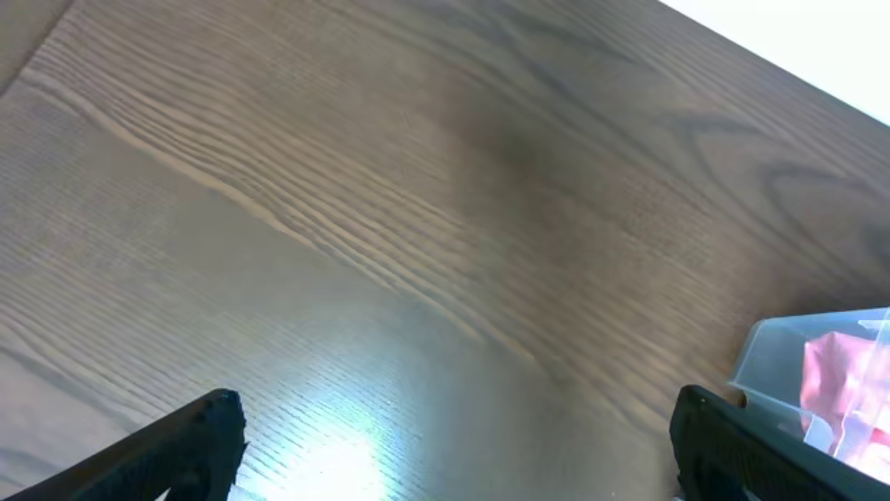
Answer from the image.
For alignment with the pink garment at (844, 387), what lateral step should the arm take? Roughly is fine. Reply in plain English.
Approximately 28 cm right.
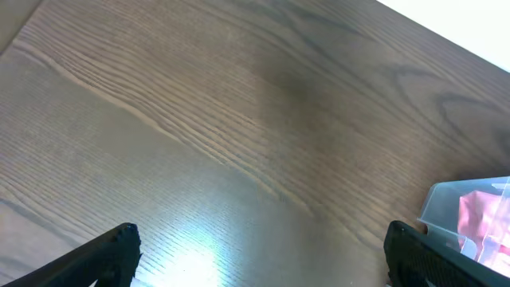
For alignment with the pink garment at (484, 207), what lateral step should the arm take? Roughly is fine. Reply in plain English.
Approximately 28 cm right.
